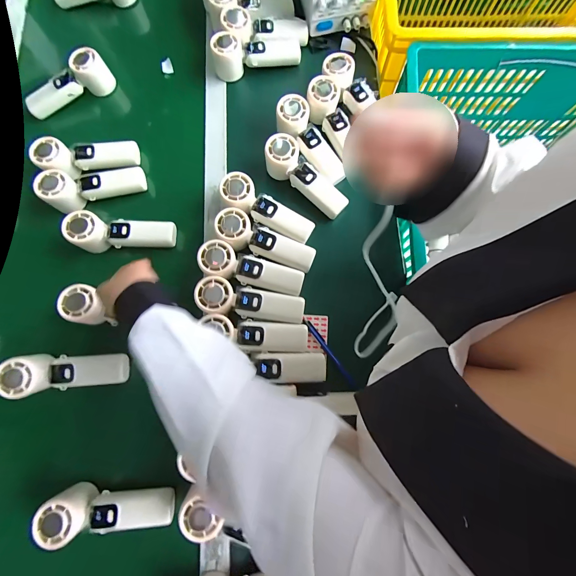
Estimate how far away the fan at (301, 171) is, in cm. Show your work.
Opposite edges: (268, 139), (336, 217)
Real size ≈ 17.9 cm
Size in the image = sqrt((336 - 268)^2 + (217 - 139)^2) = 103 px
Focal length ≈ 280 px
Distance = focal length * real size / size in the image = 280 * 17.9 / 103 = 48.7 cm
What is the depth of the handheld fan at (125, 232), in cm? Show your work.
Opposite edges: (60, 227), (176, 243)
Real size ≈ 19.9 cm
Size in the image = sqrt((176 - 60)^2 + (243 - 227)^2) = 117 px
Distance = focal length * real size / size in the image = 280 * 19.9 / 117 = 47.6 cm
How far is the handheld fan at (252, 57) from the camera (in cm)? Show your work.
Opposite edges: (210, 57), (300, 57)
Real size ≈ 17.3 cm
Size in the image = 300 - 210 = 90 px
Distance = focal length * real size / size in the image = 280 * 17.3 / 90 = 53.8 cm
